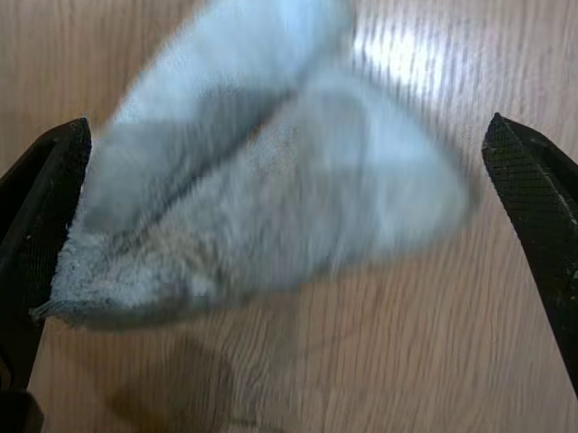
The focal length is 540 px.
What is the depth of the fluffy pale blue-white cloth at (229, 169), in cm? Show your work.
Real size ≈ 23.7 cm
Opposite edges: (188, 23), (264, 291)
Size in the image = √((264 - 188)² + (291 - 23)²) = 279 px
Distance = focal length × real size / size in the image = 540 × 23.7 / 279 = 45.9 cm
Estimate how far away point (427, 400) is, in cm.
47.6
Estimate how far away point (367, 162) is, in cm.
44.0
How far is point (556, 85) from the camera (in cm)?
41.9
